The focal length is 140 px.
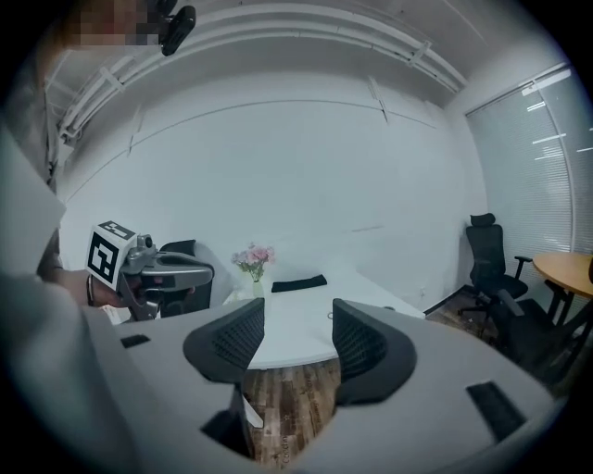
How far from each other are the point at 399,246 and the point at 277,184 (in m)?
1.02

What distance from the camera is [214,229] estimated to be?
2.751 feet

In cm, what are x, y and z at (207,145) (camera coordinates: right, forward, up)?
(-63.0, 78.2, 61.4)

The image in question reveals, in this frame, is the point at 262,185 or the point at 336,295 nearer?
the point at 336,295

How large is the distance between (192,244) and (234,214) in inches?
13.11

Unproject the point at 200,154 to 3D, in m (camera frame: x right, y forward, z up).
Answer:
(-0.674, 0.782, 0.554)

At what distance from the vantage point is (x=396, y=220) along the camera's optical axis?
3.074ft

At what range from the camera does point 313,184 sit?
876mm

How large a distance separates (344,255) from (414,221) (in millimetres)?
689

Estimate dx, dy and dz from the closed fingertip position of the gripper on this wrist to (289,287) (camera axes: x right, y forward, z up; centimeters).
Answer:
(-4.2, 72.0, -27.8)

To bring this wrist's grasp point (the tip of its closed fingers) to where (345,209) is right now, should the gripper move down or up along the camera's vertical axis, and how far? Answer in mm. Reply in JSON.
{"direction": "up", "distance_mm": 214}

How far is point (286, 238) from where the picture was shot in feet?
2.90

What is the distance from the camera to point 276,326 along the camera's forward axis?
1.633ft

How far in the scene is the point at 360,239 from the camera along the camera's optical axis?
922 mm

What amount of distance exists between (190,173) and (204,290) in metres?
0.78

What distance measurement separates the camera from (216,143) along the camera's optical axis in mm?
788

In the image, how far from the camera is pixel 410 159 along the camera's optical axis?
920 millimetres

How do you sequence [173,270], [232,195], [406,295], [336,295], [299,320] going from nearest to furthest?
1. [173,270]
2. [299,320]
3. [336,295]
4. [232,195]
5. [406,295]

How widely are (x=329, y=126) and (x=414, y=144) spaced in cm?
83.2

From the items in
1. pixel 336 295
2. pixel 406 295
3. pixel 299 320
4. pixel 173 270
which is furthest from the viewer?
pixel 406 295

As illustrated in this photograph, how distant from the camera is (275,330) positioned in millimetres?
475

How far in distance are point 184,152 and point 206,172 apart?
0.896ft

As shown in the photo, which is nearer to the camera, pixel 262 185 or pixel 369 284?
pixel 369 284

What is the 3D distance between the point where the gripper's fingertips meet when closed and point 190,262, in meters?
0.19

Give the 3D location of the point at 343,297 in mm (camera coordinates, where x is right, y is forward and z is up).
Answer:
(230, 647, -322)

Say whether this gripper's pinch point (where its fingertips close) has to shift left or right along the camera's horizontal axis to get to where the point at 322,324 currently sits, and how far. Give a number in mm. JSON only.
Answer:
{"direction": "right", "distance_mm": 105}

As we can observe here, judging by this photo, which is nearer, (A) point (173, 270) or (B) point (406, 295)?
(A) point (173, 270)
